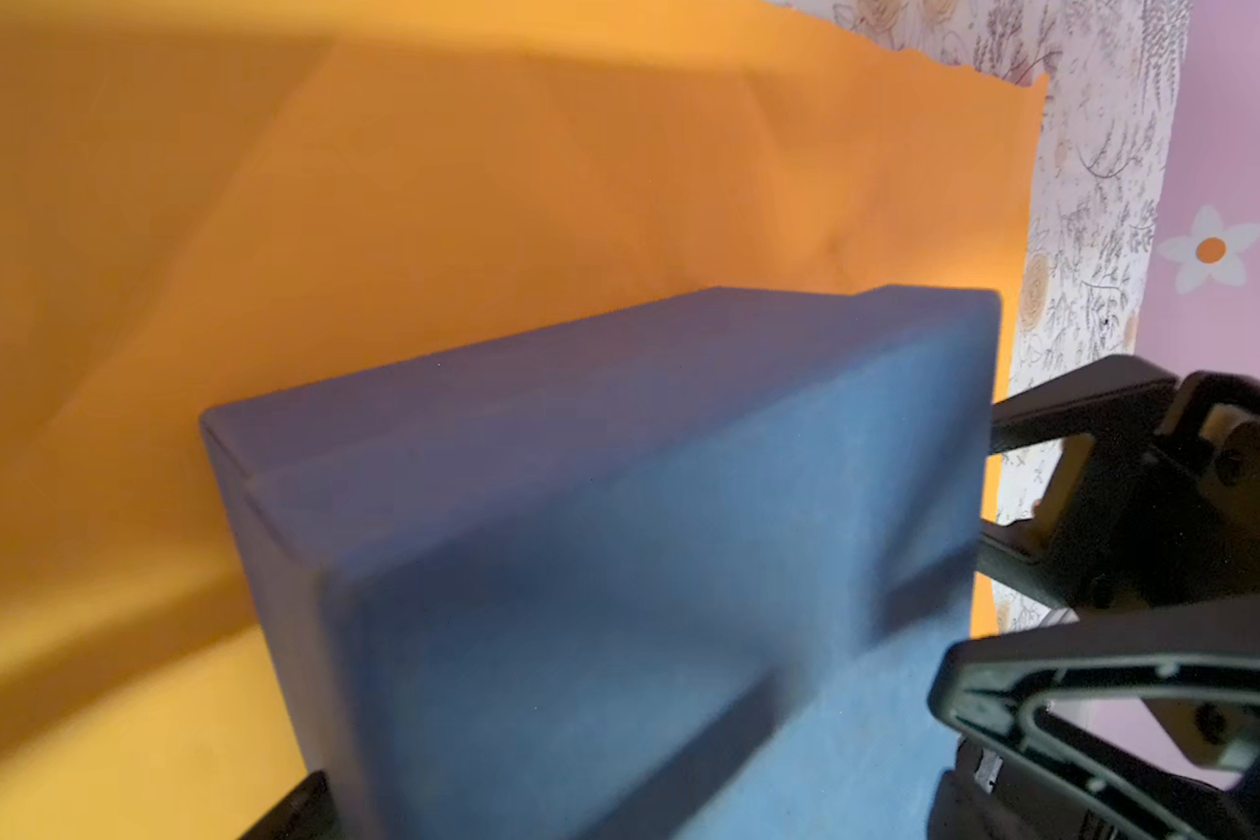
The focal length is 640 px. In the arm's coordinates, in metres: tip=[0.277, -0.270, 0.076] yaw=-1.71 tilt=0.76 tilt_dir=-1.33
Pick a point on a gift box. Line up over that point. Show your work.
Gift box: pixel (645, 580)
Where the gripper would land: (635, 809)
Offset right in the picture ≈ -0.004 m
Offset up in the picture ≈ 0.038 m
Picture right, in the arm's axes = (cos(yaw), sin(yaw)) = (cos(-1.71), sin(-1.71)) = (-0.139, -0.990)
Picture up, in the arm's axes = (-sin(yaw), cos(yaw)) = (0.990, -0.139)
Move = offset right * picture right + offset up * picture up = -0.004 * (-0.139, -0.990) + 0.038 * (0.990, -0.139) = (0.038, -0.001) m
New position = tip + move = (0.277, -0.270) + (0.038, -0.001) = (0.315, -0.271) m
Distance to move = sqrt(0.038^2 + (-0.001)^2) = 0.038 m
Lined up to begin with (within 0.02 m)? 0.038 >= 0.02, so no
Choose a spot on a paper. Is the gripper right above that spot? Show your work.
Paper: pixel (150, 235)
Where the gripper would land: (635, 809)
Offset right in the picture ≈ -0.041 m
Offset up in the picture ≈ 0.078 m
Picture right, in the arm's axes = (cos(yaw), sin(yaw)) = (cos(-1.71), sin(-1.71)) = (-0.139, -0.990)
Picture up, in the arm's axes = (-sin(yaw), cos(yaw)) = (0.990, -0.139)
Move = offset right * picture right + offset up * picture up = -0.041 * (-0.139, -0.990) + 0.078 * (0.990, -0.139) = (0.083, 0.030) m
New position = tip + move = (0.277, -0.270) + (0.083, 0.030) = (0.360, -0.240) m
Distance to move = sqrt(0.083^2 + 0.030^2) = 0.088 m
Lined up (within 0.02 m)? 0.088 >= 0.02, so no
